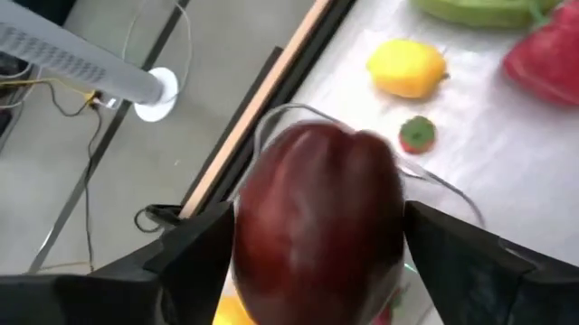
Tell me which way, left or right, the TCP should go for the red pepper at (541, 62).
Right
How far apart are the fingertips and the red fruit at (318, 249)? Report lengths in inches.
About 1 inch
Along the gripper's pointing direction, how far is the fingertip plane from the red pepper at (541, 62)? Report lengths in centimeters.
About 14 centimeters
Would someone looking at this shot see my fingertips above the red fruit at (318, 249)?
Yes
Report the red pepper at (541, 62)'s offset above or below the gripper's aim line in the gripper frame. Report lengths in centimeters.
Up: 5 centimeters
